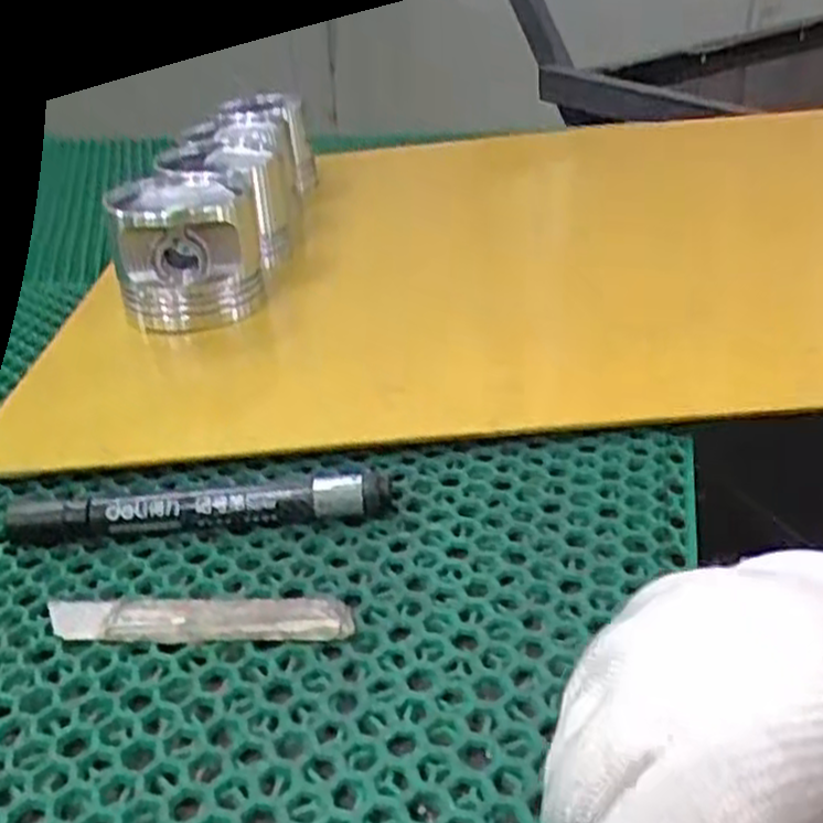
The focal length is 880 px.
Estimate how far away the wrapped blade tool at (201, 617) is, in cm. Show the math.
Edges: (50, 623), (353, 619)
True size parallel to the image plane ≈ 10.1 cm
Apparent size = sqrt((353 - 50)^2 + (623 - 619)^2) = 303 px
Distance = focal length * true size / apparent size = 880 * 10.1 / 303 = 29.3 cm
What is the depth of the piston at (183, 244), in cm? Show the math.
Edges: (112, 253), (261, 253)
True size parallel to the image plane ≈ 8.4 cm
Apparent size = 261 - 112 = 149 px
Distance = focal length * true size / apparent size = 880 * 8.4 / 149 = 49.6 cm
